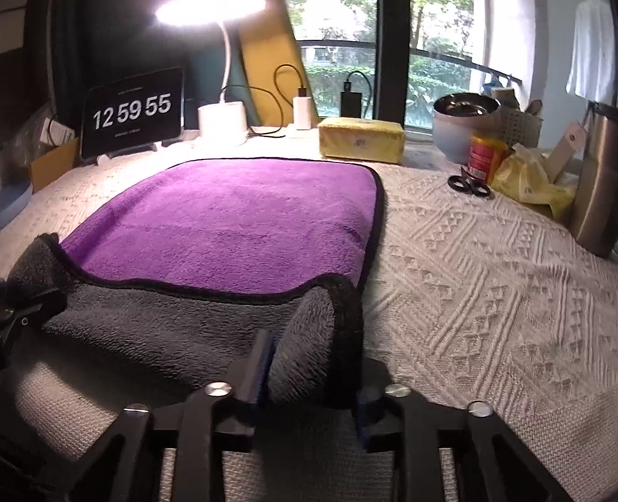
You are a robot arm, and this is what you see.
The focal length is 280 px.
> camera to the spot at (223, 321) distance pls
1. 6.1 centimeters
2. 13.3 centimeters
2
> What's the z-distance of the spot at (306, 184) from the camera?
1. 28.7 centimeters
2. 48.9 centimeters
1
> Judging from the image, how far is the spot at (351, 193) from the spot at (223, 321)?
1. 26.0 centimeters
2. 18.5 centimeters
2
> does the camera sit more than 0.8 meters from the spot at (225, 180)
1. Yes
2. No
2
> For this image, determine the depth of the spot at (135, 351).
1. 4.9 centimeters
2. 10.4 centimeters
2
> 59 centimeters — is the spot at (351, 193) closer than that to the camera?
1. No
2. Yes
2
